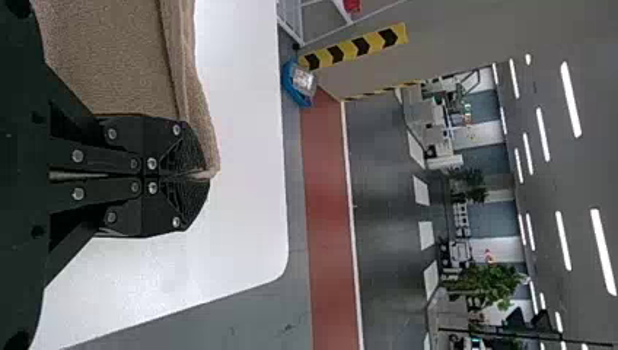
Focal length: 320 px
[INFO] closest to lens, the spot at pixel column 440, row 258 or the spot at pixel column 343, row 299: the spot at pixel column 343, row 299
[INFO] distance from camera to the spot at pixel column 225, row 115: 0.36m
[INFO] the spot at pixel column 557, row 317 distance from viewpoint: 7.98m
